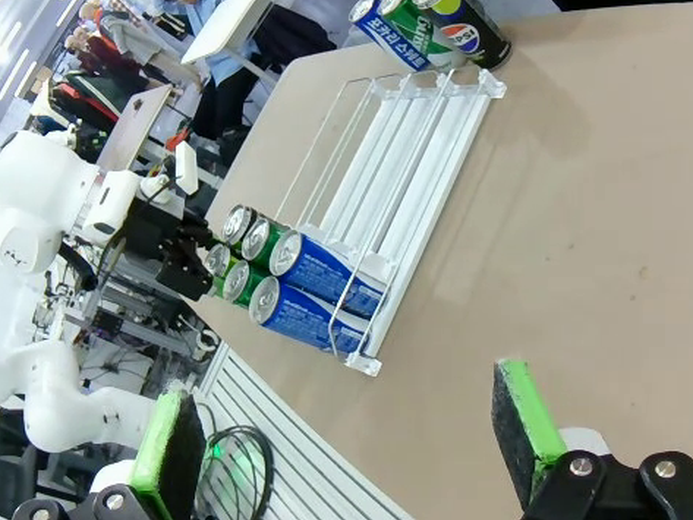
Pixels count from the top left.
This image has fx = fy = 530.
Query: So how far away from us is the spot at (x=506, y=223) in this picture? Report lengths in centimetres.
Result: 52.6 cm.
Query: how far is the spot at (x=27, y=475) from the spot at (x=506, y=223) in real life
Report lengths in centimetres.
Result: 335.7 cm.
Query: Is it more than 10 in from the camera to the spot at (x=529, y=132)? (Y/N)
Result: Y.
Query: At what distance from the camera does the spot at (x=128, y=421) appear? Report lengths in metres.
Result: 0.935 m.
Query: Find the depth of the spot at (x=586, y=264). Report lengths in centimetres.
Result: 43.9 cm.
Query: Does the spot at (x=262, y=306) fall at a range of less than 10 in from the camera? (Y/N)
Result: N.
